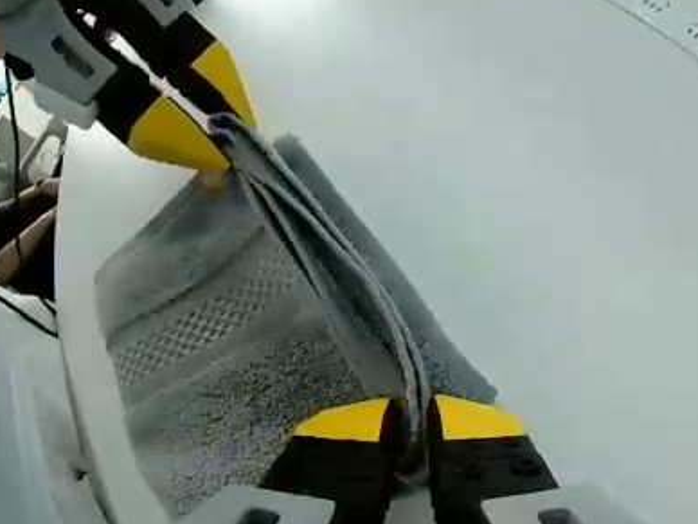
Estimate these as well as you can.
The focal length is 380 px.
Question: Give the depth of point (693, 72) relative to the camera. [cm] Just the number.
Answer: 14.1

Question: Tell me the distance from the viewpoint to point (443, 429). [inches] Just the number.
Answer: 3.6

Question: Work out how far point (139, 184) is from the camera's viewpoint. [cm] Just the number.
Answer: 30.5

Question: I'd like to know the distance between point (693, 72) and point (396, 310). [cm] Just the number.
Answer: 23.6

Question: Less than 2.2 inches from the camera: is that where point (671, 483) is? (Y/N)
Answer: N

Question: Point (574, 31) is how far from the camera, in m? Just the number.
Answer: 0.184

